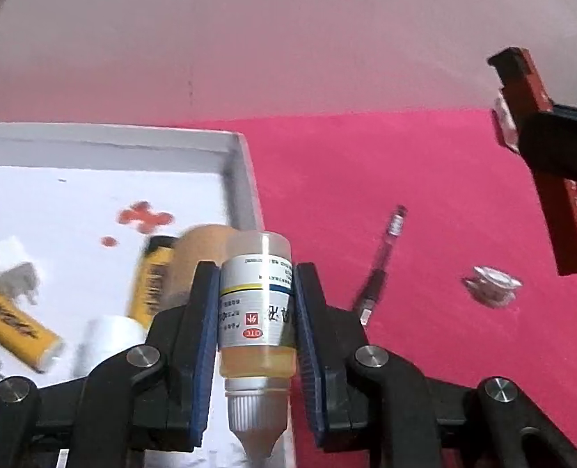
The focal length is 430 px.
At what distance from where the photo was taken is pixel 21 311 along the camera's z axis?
215 mm

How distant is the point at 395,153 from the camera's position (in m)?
0.439

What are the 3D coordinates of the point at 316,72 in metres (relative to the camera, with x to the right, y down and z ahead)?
(0.033, -0.176, 0.447)

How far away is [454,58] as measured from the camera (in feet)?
1.640

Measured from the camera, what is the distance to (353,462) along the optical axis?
202mm

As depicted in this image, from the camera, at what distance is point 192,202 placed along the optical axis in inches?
13.11

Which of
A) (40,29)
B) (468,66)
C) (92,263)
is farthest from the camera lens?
(468,66)

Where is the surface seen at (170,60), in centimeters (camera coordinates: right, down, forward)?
(-11.4, -16.9, 38.2)

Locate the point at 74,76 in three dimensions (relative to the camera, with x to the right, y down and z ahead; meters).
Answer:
(-0.206, -0.149, 0.355)

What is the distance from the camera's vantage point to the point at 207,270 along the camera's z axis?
4.46 inches

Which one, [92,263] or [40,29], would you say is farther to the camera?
[40,29]

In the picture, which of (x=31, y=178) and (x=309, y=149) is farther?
(x=309, y=149)

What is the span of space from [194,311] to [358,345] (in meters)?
0.038

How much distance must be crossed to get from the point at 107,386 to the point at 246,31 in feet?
1.291

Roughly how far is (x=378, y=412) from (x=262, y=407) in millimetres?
40

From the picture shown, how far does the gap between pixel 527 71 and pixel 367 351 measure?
103 millimetres

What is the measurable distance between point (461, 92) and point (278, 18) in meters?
0.296

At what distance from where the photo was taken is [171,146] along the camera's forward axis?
0.344m

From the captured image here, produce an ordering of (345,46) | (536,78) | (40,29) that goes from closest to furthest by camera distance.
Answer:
(536,78)
(40,29)
(345,46)

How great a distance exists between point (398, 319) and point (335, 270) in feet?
0.189

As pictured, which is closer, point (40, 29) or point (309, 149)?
point (40, 29)

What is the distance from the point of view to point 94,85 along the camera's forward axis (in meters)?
0.369

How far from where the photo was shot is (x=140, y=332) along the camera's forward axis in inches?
8.42
